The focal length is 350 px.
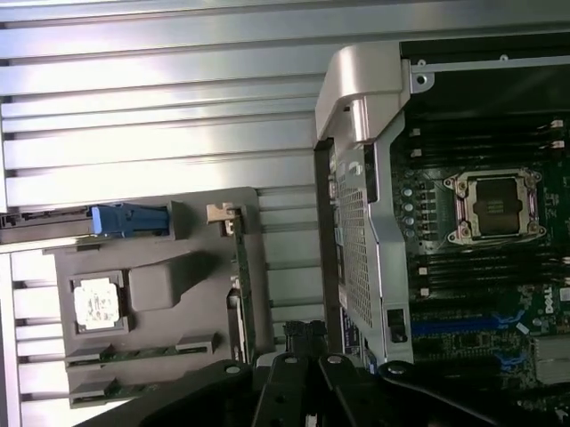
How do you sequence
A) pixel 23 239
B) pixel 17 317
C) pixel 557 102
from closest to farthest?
pixel 23 239, pixel 557 102, pixel 17 317

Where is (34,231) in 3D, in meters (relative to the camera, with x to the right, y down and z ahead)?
(-0.156, 0.009, 0.217)

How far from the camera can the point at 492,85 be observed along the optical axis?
0.253 metres

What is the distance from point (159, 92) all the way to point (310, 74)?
16.3cm

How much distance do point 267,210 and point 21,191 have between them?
26.3 cm

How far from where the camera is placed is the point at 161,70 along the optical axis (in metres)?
0.375

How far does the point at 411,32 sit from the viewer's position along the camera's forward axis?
1.224 ft

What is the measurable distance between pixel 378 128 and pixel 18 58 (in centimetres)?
40.0

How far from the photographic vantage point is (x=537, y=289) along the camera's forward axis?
35.5 cm

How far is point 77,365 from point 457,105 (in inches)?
17.18

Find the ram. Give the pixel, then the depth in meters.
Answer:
(142, 350), 0.356 meters

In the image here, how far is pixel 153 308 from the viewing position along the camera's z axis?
0.229 meters

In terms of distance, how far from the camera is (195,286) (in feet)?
1.190

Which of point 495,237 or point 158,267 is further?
point 495,237

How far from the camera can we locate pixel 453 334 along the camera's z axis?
35.4 cm

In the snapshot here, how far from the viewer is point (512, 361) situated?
1.157 ft

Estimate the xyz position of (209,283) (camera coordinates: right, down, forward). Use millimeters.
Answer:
(-77, 68, 363)

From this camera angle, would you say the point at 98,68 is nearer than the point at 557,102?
No
